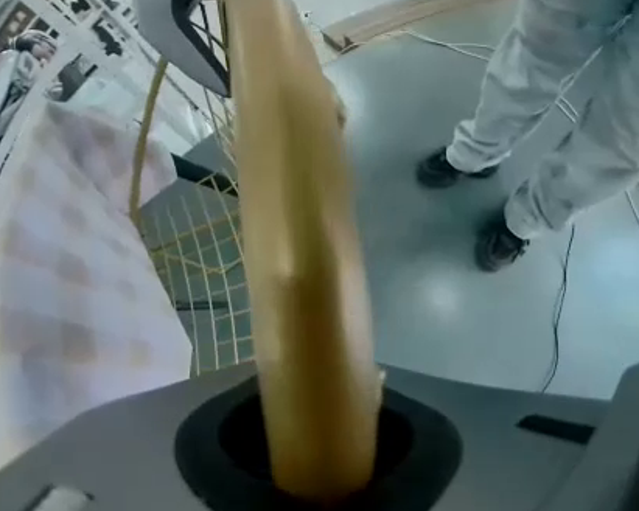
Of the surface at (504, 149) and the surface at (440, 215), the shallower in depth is the surface at (504, 149).
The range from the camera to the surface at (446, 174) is 711 mm.
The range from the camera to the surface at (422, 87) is 839 mm.
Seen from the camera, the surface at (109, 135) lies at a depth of 261 mm.
